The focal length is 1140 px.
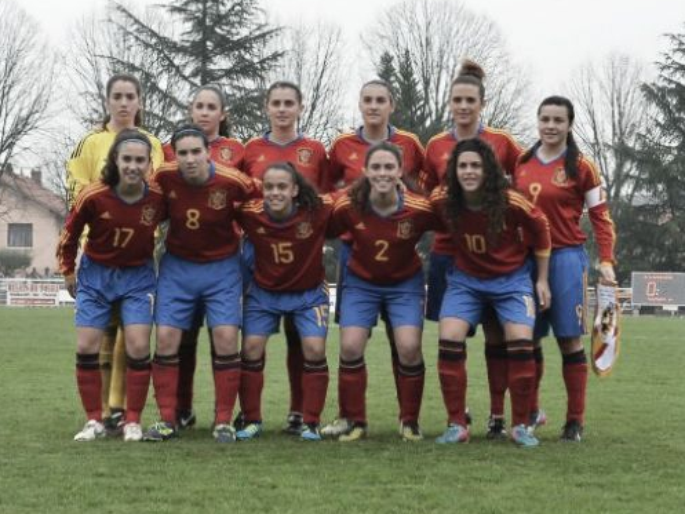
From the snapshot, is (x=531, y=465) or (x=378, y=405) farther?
(x=378, y=405)

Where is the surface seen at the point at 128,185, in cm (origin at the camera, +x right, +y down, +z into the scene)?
(-124, -41, 657)

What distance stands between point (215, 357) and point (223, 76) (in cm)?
3452

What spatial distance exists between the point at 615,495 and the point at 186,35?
123ft

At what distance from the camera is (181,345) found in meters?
7.37

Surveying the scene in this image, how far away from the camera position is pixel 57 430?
716 cm

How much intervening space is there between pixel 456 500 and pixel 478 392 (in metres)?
5.50

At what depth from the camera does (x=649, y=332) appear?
73.9ft

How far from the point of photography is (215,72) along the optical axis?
40535mm

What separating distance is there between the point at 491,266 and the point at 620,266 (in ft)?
144

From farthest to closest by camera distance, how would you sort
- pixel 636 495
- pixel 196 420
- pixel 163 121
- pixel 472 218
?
1. pixel 163 121
2. pixel 196 420
3. pixel 472 218
4. pixel 636 495

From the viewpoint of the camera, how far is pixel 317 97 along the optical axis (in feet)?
156

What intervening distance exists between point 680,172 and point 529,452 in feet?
148

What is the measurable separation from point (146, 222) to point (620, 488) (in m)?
3.10

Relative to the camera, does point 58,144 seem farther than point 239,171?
Yes

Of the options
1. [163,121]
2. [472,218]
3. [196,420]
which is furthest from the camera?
[163,121]

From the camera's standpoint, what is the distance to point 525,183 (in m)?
6.86

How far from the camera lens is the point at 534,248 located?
6661mm

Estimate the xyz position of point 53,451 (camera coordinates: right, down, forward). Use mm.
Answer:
(-1584, 1063, 6209)

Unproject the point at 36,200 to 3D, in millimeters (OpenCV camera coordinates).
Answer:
(-17517, -3235, 64950)

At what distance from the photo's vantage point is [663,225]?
48.5 m

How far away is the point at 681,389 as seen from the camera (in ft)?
35.1

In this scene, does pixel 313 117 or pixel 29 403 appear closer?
pixel 29 403
